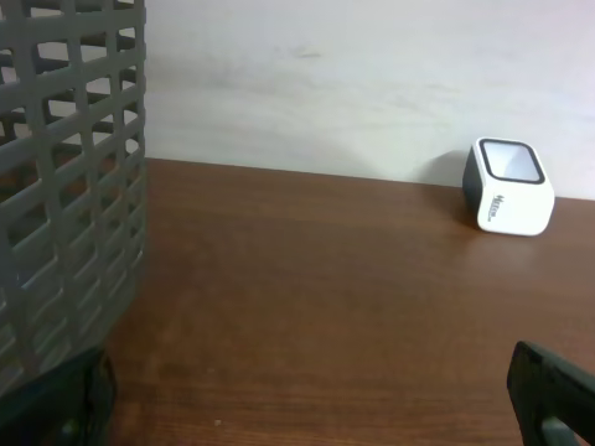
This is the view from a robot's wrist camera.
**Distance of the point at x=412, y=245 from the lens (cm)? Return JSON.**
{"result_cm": 46.6}

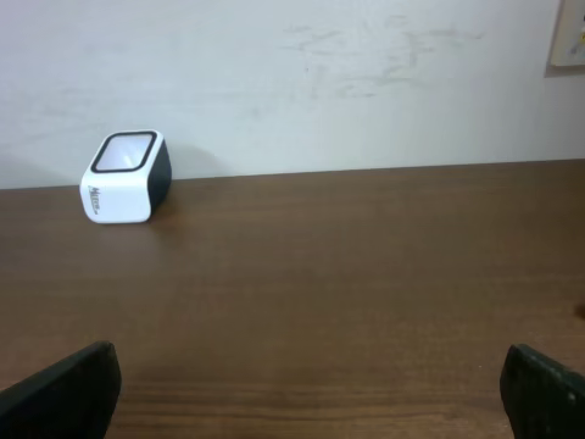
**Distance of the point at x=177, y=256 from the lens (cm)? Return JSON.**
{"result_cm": 45.3}

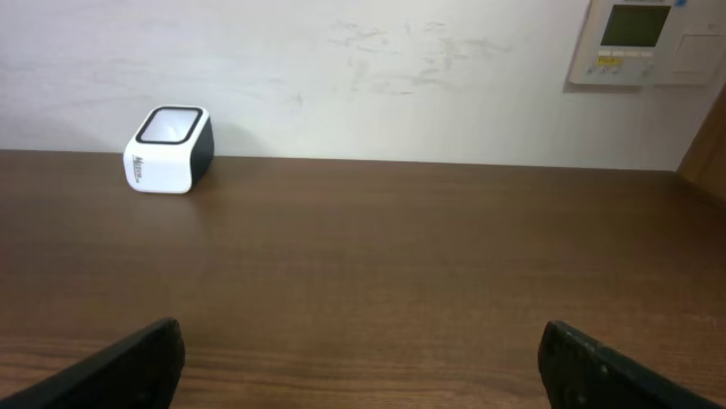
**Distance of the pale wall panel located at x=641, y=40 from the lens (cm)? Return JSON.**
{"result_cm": 54.0}

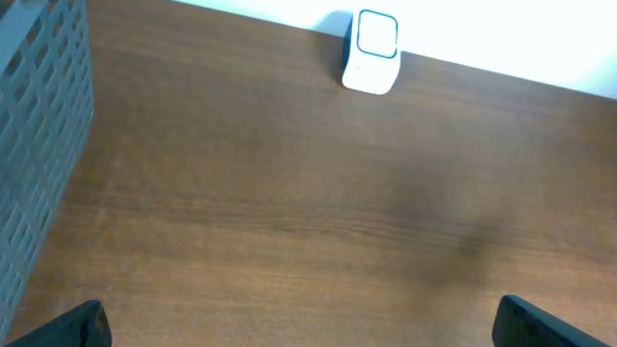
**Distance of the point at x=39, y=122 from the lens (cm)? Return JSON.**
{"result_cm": 32.6}

